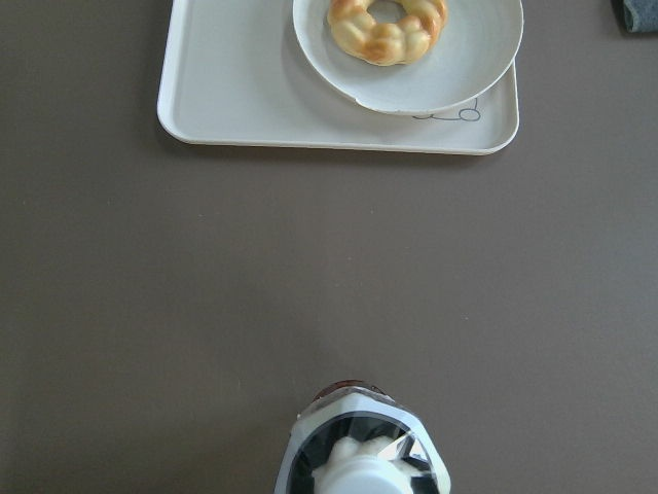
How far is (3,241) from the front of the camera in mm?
381

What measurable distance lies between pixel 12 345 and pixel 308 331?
22.4 cm

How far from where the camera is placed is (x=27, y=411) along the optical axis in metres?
0.348

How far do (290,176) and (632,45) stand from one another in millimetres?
341

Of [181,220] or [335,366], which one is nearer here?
[335,366]

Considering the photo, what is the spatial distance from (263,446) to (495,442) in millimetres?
168

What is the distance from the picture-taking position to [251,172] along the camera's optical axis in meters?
0.400

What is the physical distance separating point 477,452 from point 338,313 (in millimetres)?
142

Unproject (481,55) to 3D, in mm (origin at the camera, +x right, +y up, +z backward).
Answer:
(135, 172, -423)

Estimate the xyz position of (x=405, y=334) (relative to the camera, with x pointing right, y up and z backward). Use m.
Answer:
(0.058, -0.065, -0.367)

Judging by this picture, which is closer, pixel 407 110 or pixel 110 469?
pixel 110 469

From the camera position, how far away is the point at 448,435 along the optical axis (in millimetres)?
349

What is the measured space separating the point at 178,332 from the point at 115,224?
10.4cm

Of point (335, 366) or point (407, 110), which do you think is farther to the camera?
point (407, 110)

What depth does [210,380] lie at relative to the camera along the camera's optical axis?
0.356m

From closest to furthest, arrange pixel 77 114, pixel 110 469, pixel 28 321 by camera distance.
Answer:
pixel 110 469 < pixel 28 321 < pixel 77 114

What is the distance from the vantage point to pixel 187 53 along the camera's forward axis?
1.404 ft

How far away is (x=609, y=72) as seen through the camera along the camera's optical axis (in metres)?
0.432

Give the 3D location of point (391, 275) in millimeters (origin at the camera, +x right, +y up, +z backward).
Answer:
(49, -20, -380)

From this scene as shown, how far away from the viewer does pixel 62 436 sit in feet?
1.127

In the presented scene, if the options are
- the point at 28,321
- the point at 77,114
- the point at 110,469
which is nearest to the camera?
the point at 110,469

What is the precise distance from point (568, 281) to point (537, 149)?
0.115 meters

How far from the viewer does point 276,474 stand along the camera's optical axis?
34.0 cm
